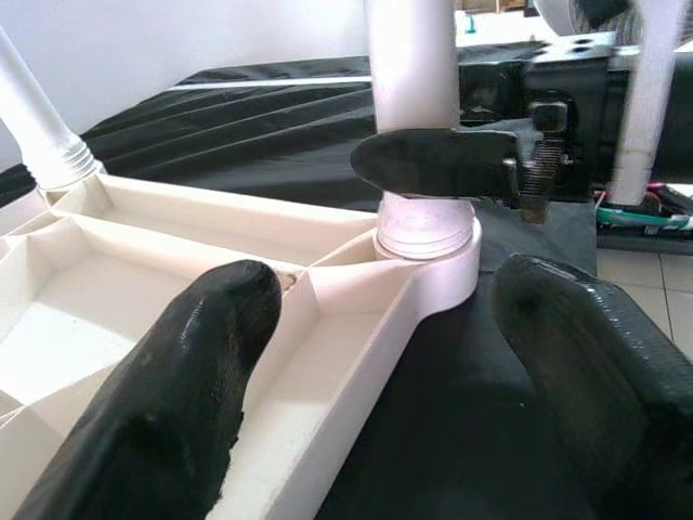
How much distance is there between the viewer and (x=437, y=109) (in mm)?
190

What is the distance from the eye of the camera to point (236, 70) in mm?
910

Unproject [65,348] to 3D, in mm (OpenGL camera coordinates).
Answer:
(-179, -55, -270)

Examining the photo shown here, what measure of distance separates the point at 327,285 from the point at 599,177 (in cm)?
14.0

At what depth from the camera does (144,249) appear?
30.7 cm

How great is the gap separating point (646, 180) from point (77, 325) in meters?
0.32

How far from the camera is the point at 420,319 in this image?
0.822 feet

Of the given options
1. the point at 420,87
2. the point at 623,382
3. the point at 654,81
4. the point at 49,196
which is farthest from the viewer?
the point at 49,196

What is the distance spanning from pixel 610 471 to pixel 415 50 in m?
0.17

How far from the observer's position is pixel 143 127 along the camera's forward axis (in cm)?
72.0

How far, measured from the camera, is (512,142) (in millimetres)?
157

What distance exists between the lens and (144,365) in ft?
0.20

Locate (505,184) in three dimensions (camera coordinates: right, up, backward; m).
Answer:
(0.055, 0.027, -0.162)

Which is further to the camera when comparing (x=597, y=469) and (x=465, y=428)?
(x=465, y=428)

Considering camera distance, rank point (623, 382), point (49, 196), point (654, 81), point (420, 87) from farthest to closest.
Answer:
point (49, 196)
point (420, 87)
point (654, 81)
point (623, 382)

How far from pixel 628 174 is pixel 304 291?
0.15 meters

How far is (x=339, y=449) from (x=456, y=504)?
0.05 m

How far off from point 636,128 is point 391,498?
0.17 m

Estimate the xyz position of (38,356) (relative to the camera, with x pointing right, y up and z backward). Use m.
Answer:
(-0.195, -0.060, -0.268)

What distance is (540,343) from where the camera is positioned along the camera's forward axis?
80 millimetres

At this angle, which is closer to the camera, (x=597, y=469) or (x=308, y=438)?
(x=597, y=469)

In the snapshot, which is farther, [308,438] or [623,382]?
[308,438]

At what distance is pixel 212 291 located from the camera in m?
0.08
